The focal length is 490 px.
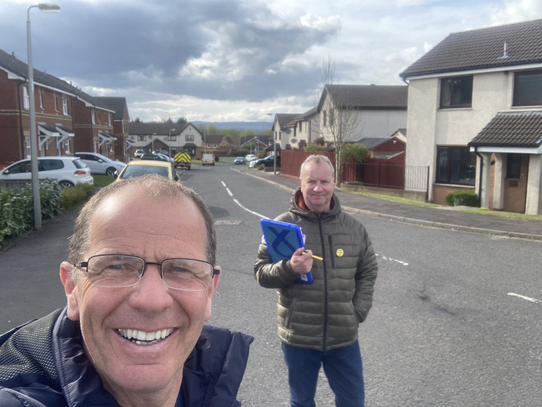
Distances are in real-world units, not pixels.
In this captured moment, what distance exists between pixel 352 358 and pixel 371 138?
35306mm

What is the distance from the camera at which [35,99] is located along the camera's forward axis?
31.6 meters

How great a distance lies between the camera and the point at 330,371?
3.22m

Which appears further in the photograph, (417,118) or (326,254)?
(417,118)

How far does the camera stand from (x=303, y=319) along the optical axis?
3.20 metres

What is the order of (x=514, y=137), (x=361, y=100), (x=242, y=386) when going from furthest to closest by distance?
(x=361, y=100), (x=514, y=137), (x=242, y=386)

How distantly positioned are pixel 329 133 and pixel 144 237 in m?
40.4

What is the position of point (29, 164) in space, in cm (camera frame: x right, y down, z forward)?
(-980, -160, 1973)

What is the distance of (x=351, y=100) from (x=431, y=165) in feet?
72.1

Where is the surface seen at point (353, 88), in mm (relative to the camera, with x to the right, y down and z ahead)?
(7711, -10731, 45469)

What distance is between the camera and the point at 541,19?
2103cm

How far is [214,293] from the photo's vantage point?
23.3 feet

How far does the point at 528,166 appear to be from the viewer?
18.0 meters

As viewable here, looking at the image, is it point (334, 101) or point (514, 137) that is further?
point (334, 101)

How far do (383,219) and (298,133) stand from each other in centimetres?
4465

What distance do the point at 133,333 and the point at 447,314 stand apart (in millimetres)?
5569

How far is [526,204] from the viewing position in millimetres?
17625

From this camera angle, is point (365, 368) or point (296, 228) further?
point (365, 368)

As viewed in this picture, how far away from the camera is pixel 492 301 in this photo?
21.6 ft

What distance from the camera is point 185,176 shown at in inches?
1540

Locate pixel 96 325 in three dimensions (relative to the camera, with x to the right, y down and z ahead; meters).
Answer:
(-0.48, 0.34, 1.34)

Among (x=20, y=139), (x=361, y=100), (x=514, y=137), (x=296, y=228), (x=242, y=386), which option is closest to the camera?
(x=296, y=228)

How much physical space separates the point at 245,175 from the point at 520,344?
123 feet
